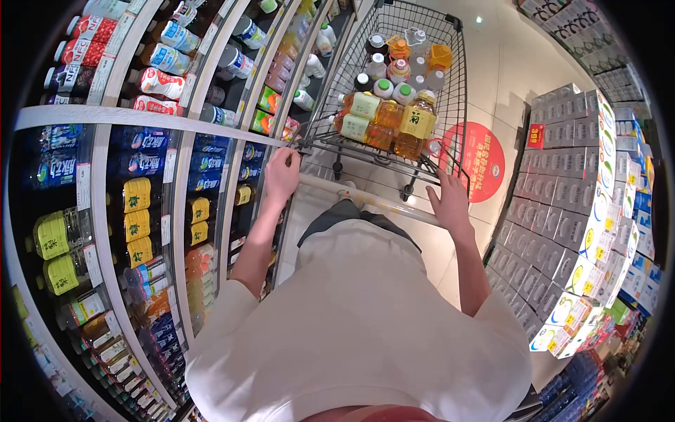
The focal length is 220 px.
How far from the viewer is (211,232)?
73.3cm

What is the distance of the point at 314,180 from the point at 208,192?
1.577ft

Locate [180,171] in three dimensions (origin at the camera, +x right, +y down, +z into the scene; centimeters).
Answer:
(-41.7, -10.9, 46.2)

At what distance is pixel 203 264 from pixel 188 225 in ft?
0.587

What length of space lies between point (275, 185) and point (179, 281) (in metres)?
0.466

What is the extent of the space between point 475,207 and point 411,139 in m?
1.020

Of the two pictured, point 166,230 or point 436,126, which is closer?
point 166,230

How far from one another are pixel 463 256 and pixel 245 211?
0.996 metres

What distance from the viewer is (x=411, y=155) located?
0.635m

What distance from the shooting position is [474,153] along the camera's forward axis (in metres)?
1.225

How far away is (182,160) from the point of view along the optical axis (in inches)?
17.92

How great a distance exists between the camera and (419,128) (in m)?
0.567

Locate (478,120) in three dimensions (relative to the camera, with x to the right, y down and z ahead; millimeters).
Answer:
(977, -637, 1165)

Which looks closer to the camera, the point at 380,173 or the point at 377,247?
the point at 377,247

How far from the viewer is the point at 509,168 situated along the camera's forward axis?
1.169m

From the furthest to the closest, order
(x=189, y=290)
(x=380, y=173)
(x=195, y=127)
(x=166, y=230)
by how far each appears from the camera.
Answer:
(x=380, y=173) → (x=189, y=290) → (x=166, y=230) → (x=195, y=127)

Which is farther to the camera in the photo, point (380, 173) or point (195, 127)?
point (380, 173)

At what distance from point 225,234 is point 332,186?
1.761ft

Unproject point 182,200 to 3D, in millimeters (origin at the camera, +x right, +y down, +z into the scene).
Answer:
(-430, -35, 496)

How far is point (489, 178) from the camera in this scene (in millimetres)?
1226

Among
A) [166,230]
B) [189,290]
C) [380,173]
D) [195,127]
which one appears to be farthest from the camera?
[380,173]

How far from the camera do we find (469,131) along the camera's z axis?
1206mm

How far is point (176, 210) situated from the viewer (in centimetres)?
48.7
